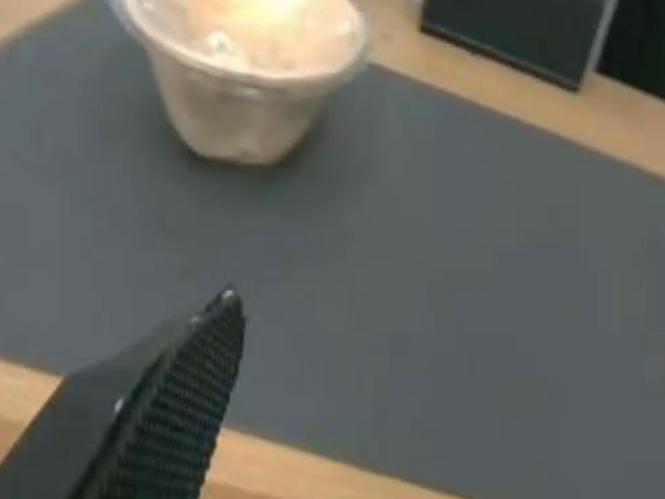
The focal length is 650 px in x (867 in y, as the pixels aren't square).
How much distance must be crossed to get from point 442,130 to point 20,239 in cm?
30.6

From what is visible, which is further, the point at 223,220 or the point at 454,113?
the point at 454,113

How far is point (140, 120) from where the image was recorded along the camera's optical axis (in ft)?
1.316

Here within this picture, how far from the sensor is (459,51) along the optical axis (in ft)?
2.290

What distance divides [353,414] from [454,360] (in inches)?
2.43

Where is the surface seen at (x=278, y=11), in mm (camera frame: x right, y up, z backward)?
(-37, 126, -469)

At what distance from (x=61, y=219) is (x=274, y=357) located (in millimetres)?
112

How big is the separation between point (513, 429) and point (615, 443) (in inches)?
2.01

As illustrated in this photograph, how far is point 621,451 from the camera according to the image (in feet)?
0.912

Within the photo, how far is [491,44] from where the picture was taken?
70.2 centimetres

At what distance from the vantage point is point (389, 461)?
252 mm

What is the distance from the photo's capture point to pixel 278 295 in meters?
0.312

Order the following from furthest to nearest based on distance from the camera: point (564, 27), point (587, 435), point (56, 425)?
1. point (564, 27)
2. point (587, 435)
3. point (56, 425)

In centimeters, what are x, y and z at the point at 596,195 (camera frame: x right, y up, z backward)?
(21.0, 3.1, -48.9)

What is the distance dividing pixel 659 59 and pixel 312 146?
117.2 centimetres

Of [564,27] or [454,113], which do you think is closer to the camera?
[454,113]

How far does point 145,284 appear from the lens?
298 millimetres

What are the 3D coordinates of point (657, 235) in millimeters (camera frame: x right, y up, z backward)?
(248, 7, -461)

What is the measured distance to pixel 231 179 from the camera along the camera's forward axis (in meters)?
0.379

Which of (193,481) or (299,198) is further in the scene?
(299,198)

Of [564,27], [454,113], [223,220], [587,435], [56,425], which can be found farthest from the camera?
[564,27]

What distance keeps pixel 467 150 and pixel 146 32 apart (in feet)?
0.833

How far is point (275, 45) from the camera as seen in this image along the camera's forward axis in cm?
45.3
